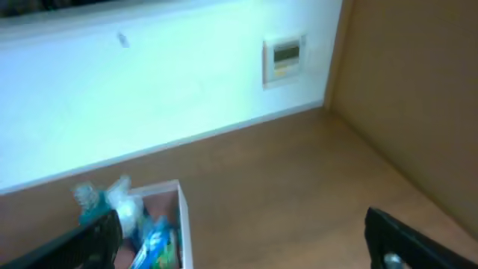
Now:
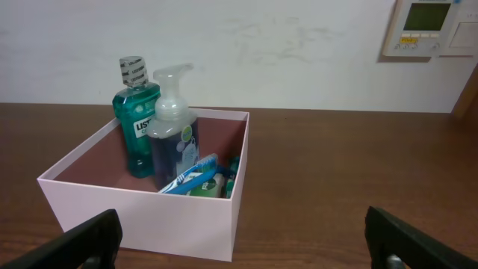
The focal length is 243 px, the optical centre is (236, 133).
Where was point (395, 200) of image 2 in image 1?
[282, 209]
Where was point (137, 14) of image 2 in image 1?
[49, 109]
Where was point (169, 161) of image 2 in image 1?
[135, 244]
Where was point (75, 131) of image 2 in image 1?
[36, 228]
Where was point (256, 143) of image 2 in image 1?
[190, 186]
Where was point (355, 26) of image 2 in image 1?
[239, 69]
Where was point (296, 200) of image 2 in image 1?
[225, 232]
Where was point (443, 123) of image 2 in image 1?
[315, 119]
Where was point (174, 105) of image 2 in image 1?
[125, 214]
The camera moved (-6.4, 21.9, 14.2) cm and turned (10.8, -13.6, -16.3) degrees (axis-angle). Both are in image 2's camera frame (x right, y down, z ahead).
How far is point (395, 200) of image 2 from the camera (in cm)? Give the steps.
In image 1: (282, 209)
Lens distortion: small
With the camera's turn undone = (282, 209) rotated by (-10.8, 13.6, 16.3) degrees = (317, 291)
Parallax in y = 291 - 200 = 91 px
Pixels from centre = 291 - 133 = 158 px
Depth = (focal length · move down - pixels from centre · move ahead) / parallax = (243 · 21.9 - 158 · 14.2) / 91 = (5321.7 - 2243.6) / 91 = 3078.1 / 91 = 33.8 cm
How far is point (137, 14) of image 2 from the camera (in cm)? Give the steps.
In image 1: (49, 109)
Lens distortion: small
With the camera's turn undone = (49, 109) rotated by (-10.8, 13.6, 16.3) degrees = (135, 118)
Parallax in y = 118 - 14 = 104 px
Pixels from centre = 118 - 133 = -15 px
Depth = (focal length · move down - pixels from centre · move ahead) / parallax = (243 · 21.9 - (-15) · 14.2) / 104 = (5321.7 - (-213)) / 104 = 5534.7 / 104 = 53.2 cm
